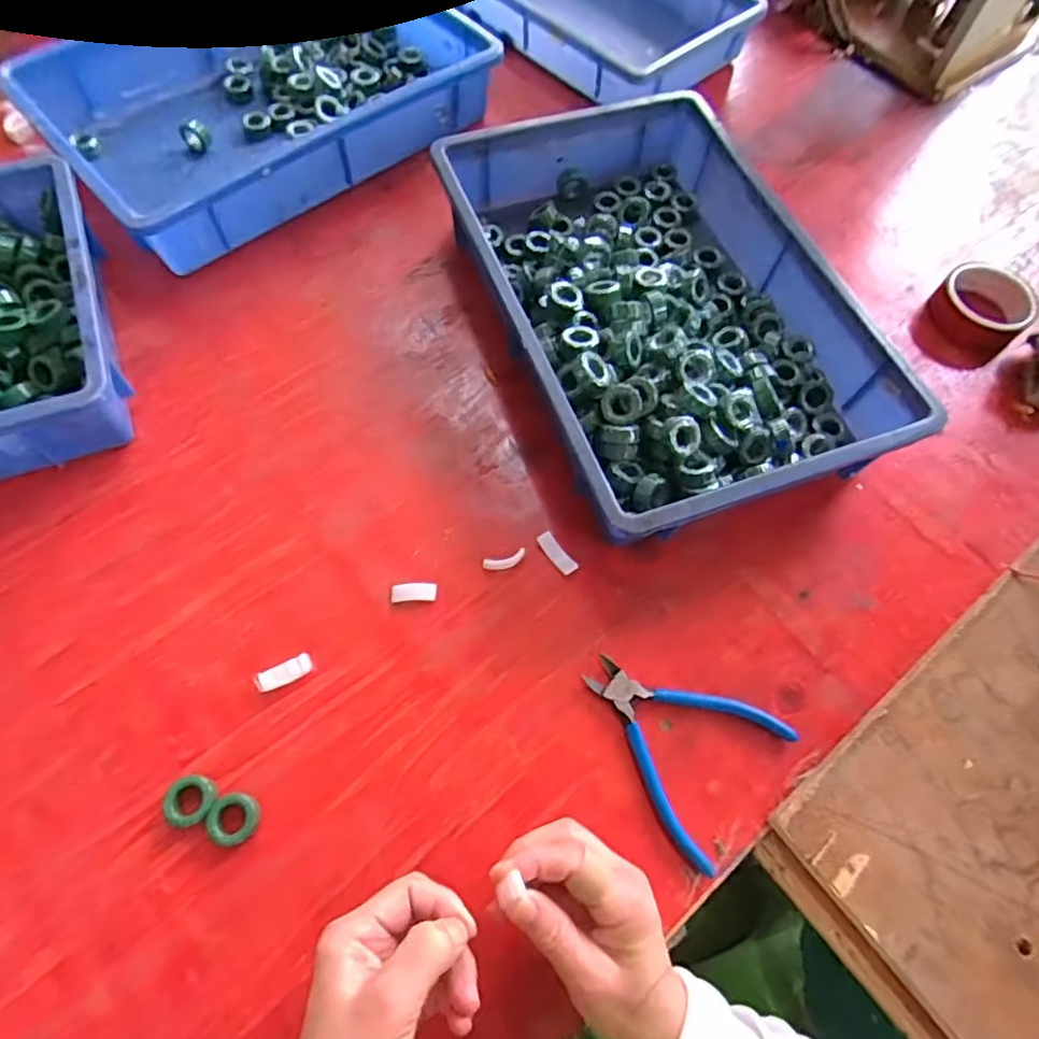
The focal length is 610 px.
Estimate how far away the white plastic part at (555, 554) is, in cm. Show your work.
Edge pixels: (539, 534), (573, 573)
Actual span ≈ 4.2 cm
Span in pixels = sqrt((573 - 539)^2 + (573 - 534)^2) = 52 px
Distance = focal length * actual span / span in pixels = 610 * 4.2 / 52 = 49.3 cm
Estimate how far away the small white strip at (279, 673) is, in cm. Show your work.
Edge pixels: (255, 687), (312, 661)
Actual span ≈ 4.5 cm
Span in pixels = sqrt((312 - 255)^2 + (687 - 661)^2) = 63 px
Distance = focal length * actual span / span in pixels = 610 * 4.5 / 63 = 43.6 cm
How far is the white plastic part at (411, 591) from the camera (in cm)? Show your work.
Edge pixels: (390, 594), (437, 591)
Actual span ≈ 3.7 cm
Span in pixels = sqrt((437 - 390)^2 + (594 - 591)^2) = 47 px
Distance = focal length * actual span / span in pixels = 610 * 3.7 / 47 = 48.0 cm
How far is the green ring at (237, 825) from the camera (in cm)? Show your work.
Edge pixels: (204, 821), (260, 820)
Actual span ≈ 3.6 cm
Span in pixels = sqrt((260 - 204)^2 + (821 - 820)^2) = 56 px
Distance = focal length * actual span / span in pixels = 610 * 3.6 / 56 = 39.2 cm
